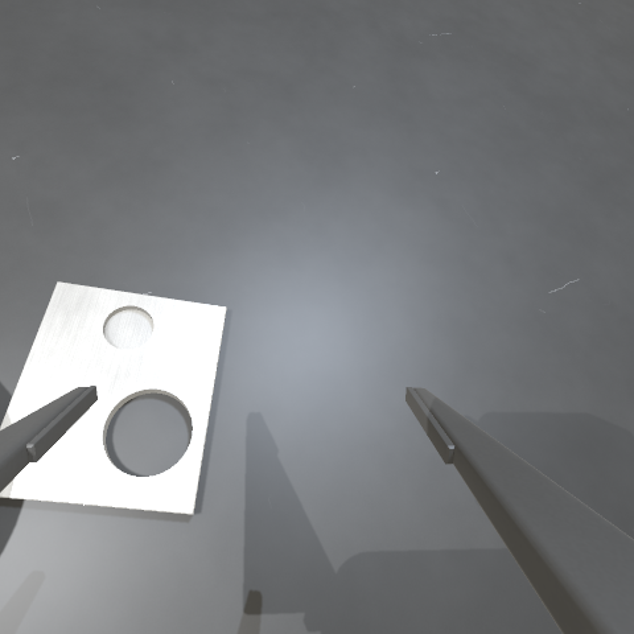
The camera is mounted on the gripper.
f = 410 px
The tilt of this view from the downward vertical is 30 deg.
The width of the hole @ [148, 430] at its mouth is 4.8cm.
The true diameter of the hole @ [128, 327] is 3.0cm.
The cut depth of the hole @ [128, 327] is 0.5cm.
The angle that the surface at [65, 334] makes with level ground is 0 deg.
